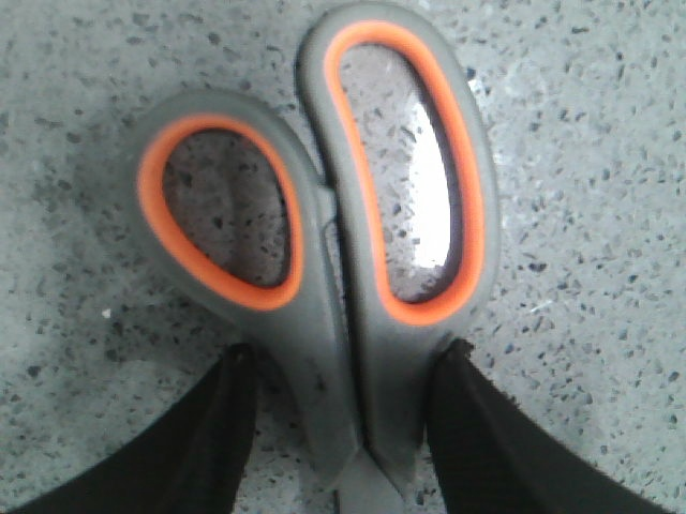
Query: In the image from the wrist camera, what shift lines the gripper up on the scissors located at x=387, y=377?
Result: right: 1.0 cm, up: 0.4 cm
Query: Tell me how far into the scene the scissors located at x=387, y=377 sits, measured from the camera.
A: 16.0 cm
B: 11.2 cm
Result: B
